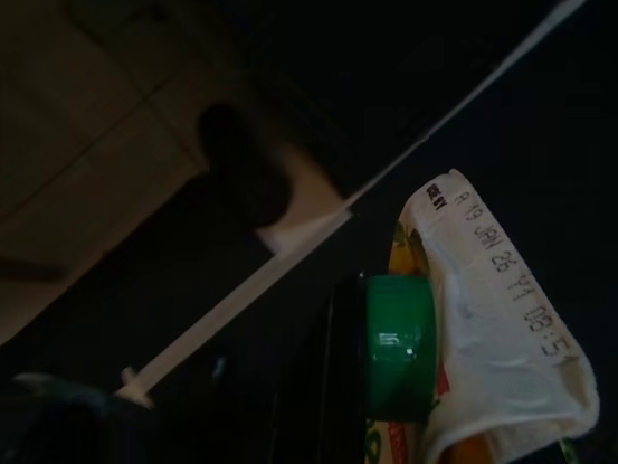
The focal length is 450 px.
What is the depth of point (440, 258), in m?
0.088
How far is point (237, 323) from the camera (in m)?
0.650
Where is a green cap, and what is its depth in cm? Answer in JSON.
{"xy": [400, 304], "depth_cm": 8.6}
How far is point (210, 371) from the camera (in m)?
0.639
